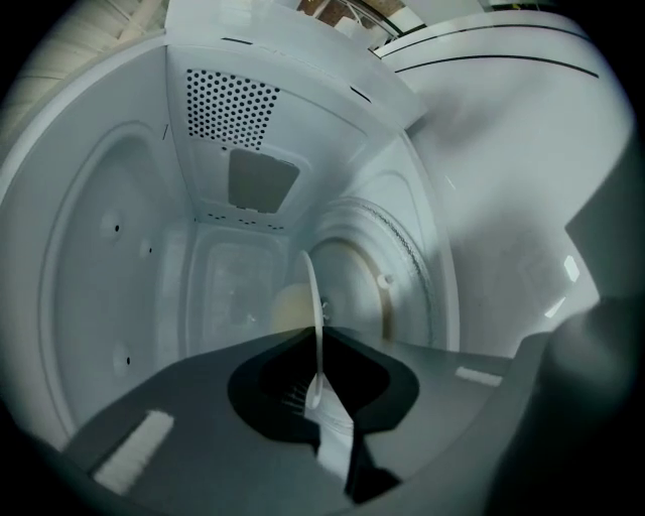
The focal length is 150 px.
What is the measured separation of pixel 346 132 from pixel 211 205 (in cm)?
18.0

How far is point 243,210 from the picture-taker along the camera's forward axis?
0.189 metres

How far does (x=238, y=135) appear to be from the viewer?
3.69 inches

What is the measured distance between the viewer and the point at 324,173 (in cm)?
14.6

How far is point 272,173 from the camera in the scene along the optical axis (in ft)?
0.456

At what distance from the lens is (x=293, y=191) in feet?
0.553

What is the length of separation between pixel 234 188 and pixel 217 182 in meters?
0.020

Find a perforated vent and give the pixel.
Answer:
(231, 106)

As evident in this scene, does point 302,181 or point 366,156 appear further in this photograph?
point 302,181

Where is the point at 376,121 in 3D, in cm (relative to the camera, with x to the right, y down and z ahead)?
(4.3, -10.6, 9.2)

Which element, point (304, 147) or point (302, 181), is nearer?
point (304, 147)

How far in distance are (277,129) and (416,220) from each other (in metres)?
0.126

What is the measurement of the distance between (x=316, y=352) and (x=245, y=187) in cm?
17.5

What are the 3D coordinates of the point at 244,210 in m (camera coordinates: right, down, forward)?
(-0.105, -0.063, 0.189)

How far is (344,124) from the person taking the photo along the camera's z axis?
9.5 cm

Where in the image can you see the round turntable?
[363, 273]

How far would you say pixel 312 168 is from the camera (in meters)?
0.138

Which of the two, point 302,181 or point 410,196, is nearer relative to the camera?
point 410,196

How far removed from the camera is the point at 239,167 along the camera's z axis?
12.5 cm

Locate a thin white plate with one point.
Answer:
[314,301]
